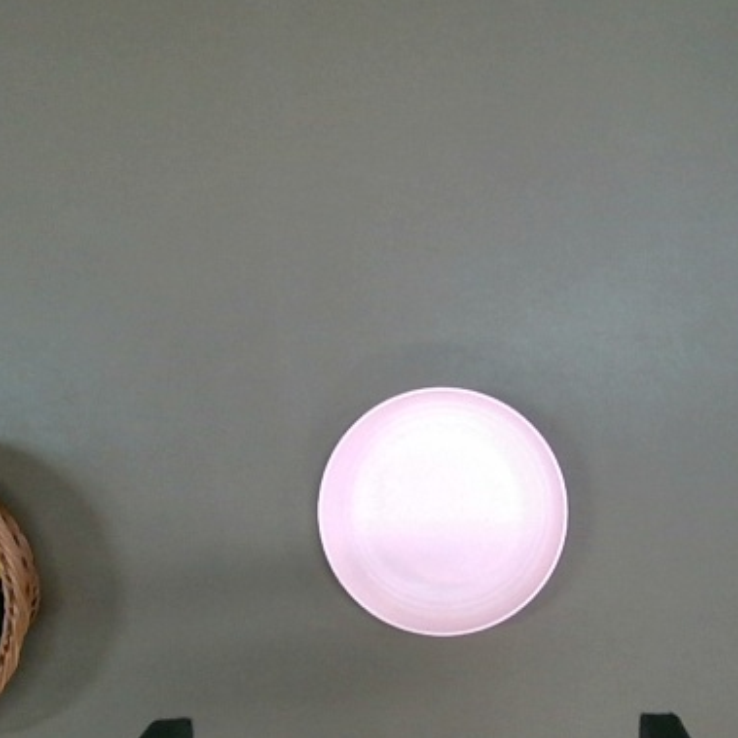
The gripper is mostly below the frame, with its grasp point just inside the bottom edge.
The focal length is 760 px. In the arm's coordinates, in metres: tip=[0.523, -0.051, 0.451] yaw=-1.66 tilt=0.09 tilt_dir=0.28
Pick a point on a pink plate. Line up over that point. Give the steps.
Pink plate: pixel (444, 495)
Going straight down, the gripper lands at: (468, 510)
Offset right in the picture ≈ -0.018 m
Offset up in the picture ≈ 0.012 m
Picture right, in the arm's axes = (cos(yaw), sin(yaw)) = (cos(-1.66), sin(-1.66)) = (-0.089, -0.996)
Picture up, in the arm's axes = (-sin(yaw), cos(yaw)) = (0.996, -0.089)
Move = offset right × picture right + offset up × picture up = -0.018 × (-0.089, -0.996) + 0.012 × (0.996, -0.089) = (0.014, 0.017) m
Goal = tip + move = (0.523, -0.051) + (0.014, 0.017) = (0.537, -0.034) m
Distance to move = √(0.014² + 0.017²) = 0.022 m
Lined up before the move (within 0.02 m)? 0.022 ≥ 0.02, so no
